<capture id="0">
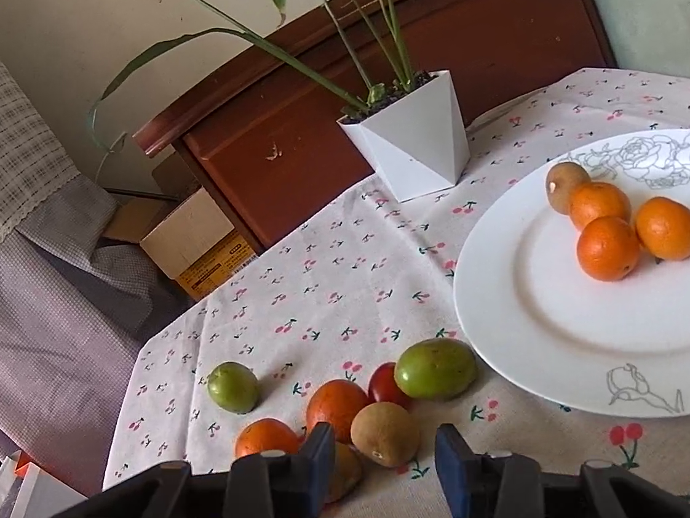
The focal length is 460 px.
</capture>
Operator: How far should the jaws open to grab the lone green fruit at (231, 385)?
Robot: around 3.4cm
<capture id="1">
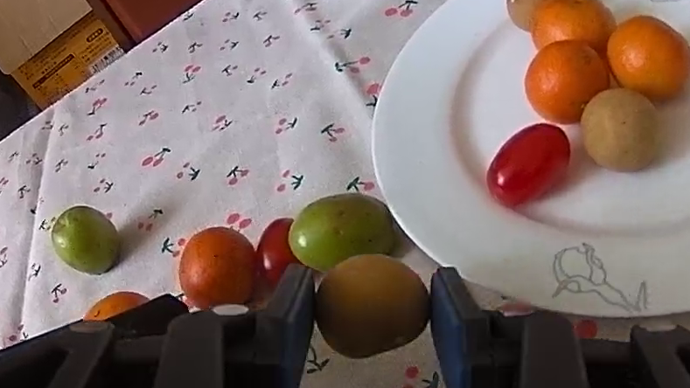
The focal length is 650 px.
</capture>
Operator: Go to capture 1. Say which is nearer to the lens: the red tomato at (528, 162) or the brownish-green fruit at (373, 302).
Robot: the brownish-green fruit
